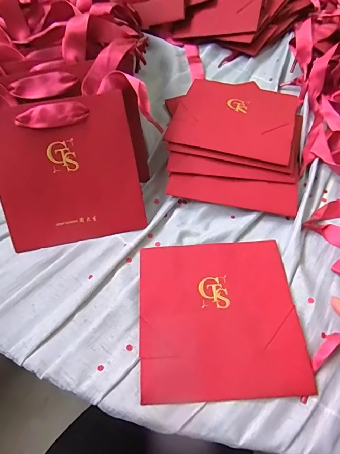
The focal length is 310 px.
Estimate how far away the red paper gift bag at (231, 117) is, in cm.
37.8
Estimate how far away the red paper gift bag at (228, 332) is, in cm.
27.8
